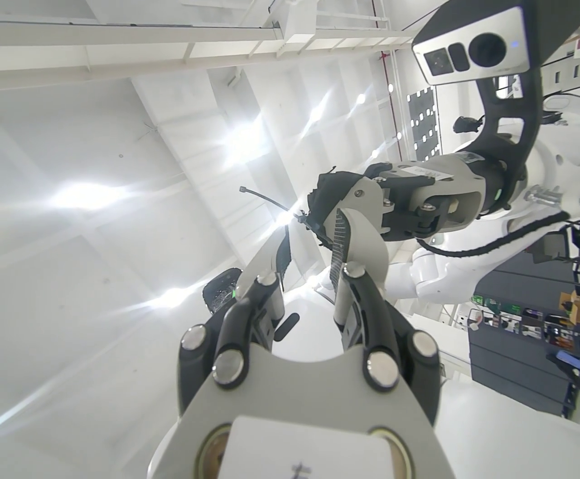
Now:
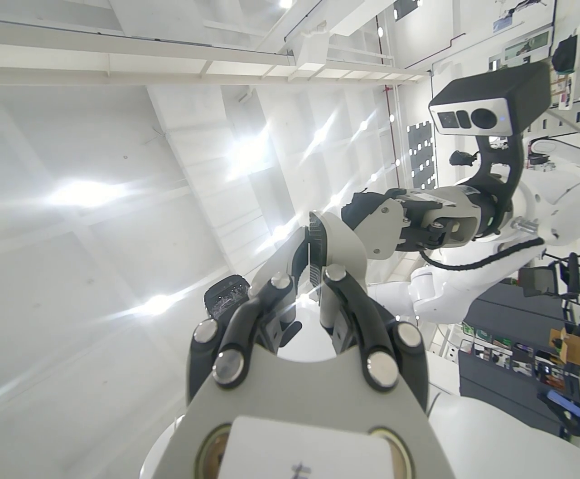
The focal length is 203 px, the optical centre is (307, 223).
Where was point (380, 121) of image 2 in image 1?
[378, 92]
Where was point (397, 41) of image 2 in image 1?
[392, 0]
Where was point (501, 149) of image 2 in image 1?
[512, 99]
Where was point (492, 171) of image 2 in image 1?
[500, 130]
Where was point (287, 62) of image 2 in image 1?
[274, 36]
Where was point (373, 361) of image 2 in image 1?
on the gripper
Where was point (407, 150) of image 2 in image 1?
[408, 121]
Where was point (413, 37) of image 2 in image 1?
out of view
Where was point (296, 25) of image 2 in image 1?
out of view
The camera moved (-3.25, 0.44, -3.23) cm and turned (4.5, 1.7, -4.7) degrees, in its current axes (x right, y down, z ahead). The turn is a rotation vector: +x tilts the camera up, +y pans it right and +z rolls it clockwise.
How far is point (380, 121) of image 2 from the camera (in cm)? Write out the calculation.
Same point in image 1: (378, 92)
Lens distortion: small
Corrected for the turn = (378, 92) rotated by (-4.5, -1.7, 4.7) degrees = (378, 120)
Shift in x = 378 - 380 = -2 px, too small to triangulate
Estimated depth ~ 530.6 cm
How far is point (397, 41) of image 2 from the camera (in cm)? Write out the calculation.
Same point in image 1: (392, 0)
Lens distortion: small
Corrected for the turn = (392, 0) rotated by (-4.5, -1.7, 4.7) degrees = (395, 41)
Shift in x = 395 - 397 = -2 px, too small to triangulate
Estimated depth ~ 497.6 cm
